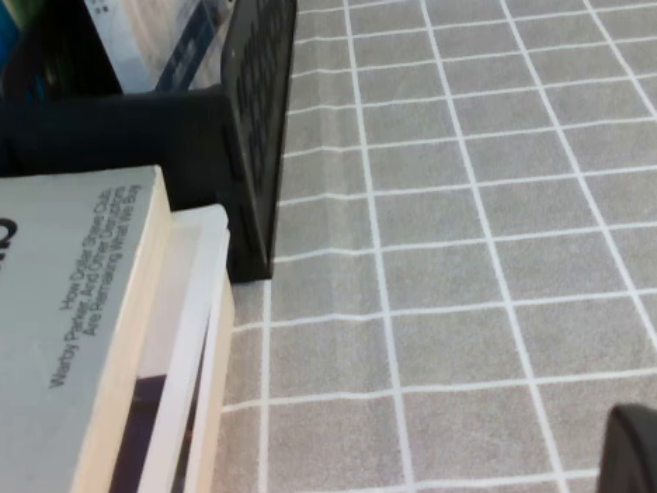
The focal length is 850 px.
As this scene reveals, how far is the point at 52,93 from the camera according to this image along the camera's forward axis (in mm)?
375

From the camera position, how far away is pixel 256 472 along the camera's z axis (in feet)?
1.007

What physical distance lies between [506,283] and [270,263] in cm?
10.5

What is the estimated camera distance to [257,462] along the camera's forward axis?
0.310m

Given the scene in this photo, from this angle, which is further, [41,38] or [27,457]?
[41,38]

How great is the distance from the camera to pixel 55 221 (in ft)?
1.003

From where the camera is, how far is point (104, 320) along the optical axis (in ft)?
0.872

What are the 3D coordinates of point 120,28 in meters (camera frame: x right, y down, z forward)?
(-0.087, -0.091, 0.356)

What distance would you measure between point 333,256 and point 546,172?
123 mm

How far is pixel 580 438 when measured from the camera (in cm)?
31.1

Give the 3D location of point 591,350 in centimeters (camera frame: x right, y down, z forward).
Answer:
(10.5, 4.1, 34.2)

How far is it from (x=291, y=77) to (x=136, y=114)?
214mm

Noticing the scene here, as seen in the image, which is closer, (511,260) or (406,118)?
(511,260)

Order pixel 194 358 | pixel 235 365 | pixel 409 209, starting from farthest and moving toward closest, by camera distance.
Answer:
pixel 409 209
pixel 235 365
pixel 194 358

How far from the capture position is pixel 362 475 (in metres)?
0.304

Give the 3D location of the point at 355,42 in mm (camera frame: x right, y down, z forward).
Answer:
(18, -131, 545)

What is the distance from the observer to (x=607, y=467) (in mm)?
116

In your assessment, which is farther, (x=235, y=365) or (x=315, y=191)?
(x=315, y=191)

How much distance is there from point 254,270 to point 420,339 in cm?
7.9

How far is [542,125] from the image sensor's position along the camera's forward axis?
1.518 ft

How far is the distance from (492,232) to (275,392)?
0.133 metres

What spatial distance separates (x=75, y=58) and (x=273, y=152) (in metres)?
0.103

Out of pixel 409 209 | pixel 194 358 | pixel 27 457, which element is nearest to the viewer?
pixel 27 457
